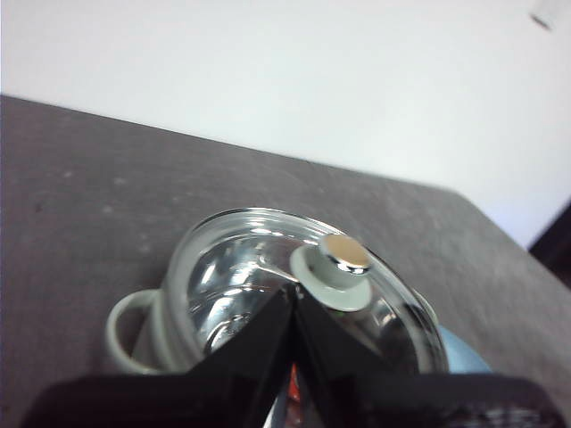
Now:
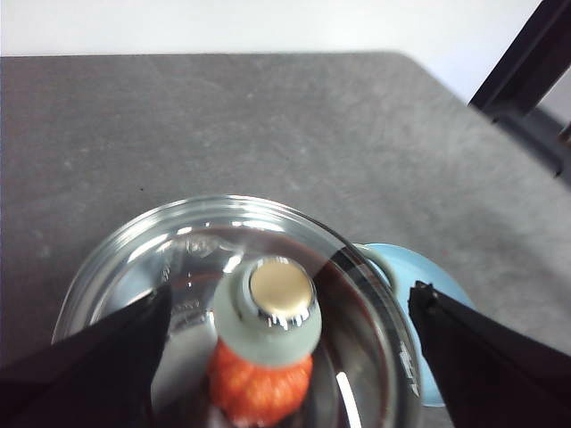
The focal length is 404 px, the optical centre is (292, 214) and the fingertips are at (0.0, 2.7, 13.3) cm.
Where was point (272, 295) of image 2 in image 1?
[340, 253]
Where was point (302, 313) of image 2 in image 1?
[358, 268]
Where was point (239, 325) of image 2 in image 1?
[311, 274]
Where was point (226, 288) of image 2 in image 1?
[301, 252]
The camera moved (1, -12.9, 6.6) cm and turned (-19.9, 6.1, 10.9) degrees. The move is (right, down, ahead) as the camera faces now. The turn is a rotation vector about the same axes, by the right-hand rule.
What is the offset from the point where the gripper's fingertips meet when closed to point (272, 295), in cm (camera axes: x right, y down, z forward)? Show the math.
Match in image 1: (340, 253)
Lens distortion: small
Without the rotation = (340, 253) rotated by (19.9, -6.1, -10.9) degrees = (290, 105)
Parallax in y = 105 - 295 = -190 px
Pixels from centre = 105 - 214 = -109 px
Depth = (focal length * move down - pixels from centre * move ahead) / parallax = (404 * (-12.9) - (-109) * 6.6) / (-190) = (-5211.6 - (-719.4)) / (-190) = -4492.2 / (-190) = 23.6 cm
Right of the camera = (x - centre x) * depth / focal length = (272 - 292) * 23.6 / 404 = -1.2 cm
Down from the camera = (y - centre y) * depth / focal length = (295 - 214) * 23.6 / 404 = 4.7 cm
From the fingertips = (right, down, depth) - fingertips = (-1.2, 4.7, 23.6) - (0.0, 2.7, 13.3) = (-1.2, 2.0, 10.3) cm
Is that point where the fingertips would close? no
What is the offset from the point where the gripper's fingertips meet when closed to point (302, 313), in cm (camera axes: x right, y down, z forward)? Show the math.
Match in image 1: (358, 268)
Lens distortion: small
Without the rotation = (358, 268) rotated by (19.9, -6.1, -10.9) degrees = (311, 117)
Parallax in y = 117 - 313 = -196 px
Pixels from centre = 117 - 214 = -97 px
Depth = (focal length * move down - pixels from centre * move ahead) / parallax = (404 * (-12.9) - (-97) * 6.6) / (-196) = (-5211.6 - (-640.2)) / (-196) = -4571.4 / (-196) = 23.3 cm
Right of the camera = (x - centre x) * depth / focal length = (302 - 292) * 23.3 / 404 = 0.6 cm
Down from the camera = (y - centre y) * depth / focal length = (313 - 214) * 23.3 / 404 = 5.7 cm
From the fingertips = (right, down, depth) - fingertips = (0.6, 5.7, 23.3) - (0.0, 2.7, 13.3) = (0.6, 3.0, 10.0) cm
Is that point where the fingertips would close? no
